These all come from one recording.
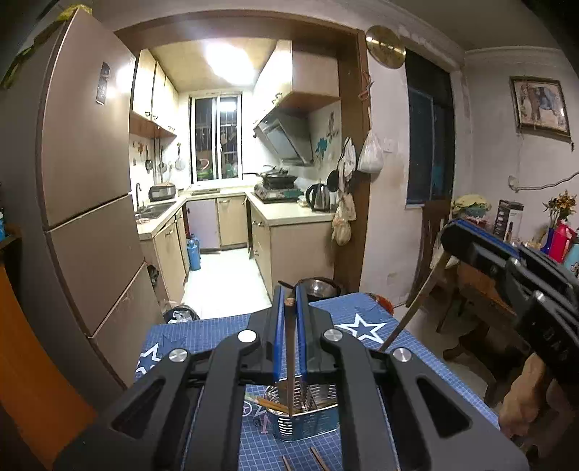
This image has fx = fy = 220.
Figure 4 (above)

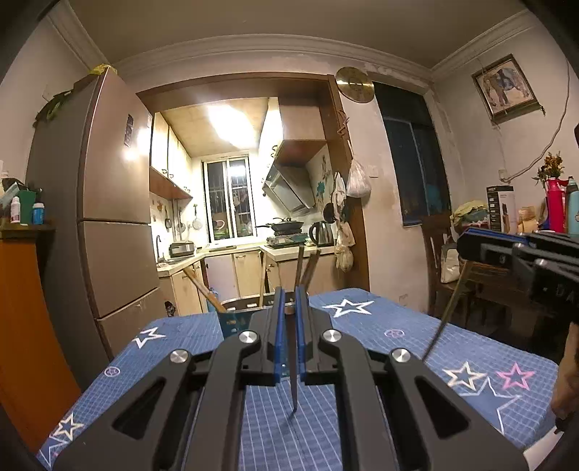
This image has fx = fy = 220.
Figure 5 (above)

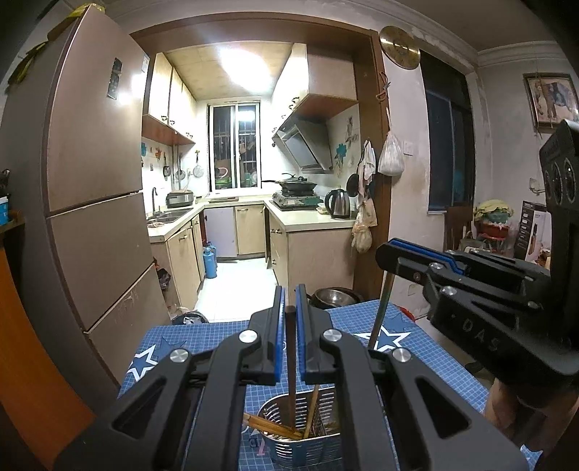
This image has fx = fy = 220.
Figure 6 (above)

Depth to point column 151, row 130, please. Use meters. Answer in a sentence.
The camera's distance to point column 151, row 130 comes out to 1.64m.

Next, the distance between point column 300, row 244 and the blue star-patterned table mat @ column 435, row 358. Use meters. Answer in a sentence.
The segment joining point column 300, row 244 and the blue star-patterned table mat @ column 435, row 358 has a length of 1.15m.

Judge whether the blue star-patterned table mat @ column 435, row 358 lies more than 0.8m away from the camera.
nope

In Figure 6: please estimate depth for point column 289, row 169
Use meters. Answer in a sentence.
Point column 289, row 169 lies at roughly 3.06m from the camera.

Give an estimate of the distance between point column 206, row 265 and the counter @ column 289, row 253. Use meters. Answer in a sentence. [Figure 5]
Between point column 206, row 265 and the counter @ column 289, row 253, the distance is 1.70m.

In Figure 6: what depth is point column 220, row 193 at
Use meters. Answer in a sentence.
The distance from the camera to point column 220, row 193 is 3.08m.

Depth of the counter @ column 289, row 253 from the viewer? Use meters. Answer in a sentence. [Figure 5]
Seen from the camera, the counter @ column 289, row 253 lies at a depth of 1.63m.

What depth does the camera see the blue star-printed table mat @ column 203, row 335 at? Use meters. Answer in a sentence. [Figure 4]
The blue star-printed table mat @ column 203, row 335 sits 0.57m from the camera.

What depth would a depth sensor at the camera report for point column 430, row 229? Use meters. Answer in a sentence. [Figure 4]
Relative to the camera, point column 430, row 229 sits at a depth of 1.55m.

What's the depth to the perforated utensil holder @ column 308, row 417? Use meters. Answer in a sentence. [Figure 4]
The range from the camera to the perforated utensil holder @ column 308, row 417 is 0.25m.

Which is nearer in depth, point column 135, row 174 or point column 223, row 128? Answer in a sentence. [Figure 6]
From the camera's viewpoint, the closer of point column 135, row 174 and point column 223, row 128 is point column 135, row 174.

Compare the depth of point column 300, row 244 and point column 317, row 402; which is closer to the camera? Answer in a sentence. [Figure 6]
Out of point column 300, row 244 and point column 317, row 402, closest to the camera is point column 317, row 402.

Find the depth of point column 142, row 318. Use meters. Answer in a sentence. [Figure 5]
Point column 142, row 318 has a depth from the camera of 0.79m.

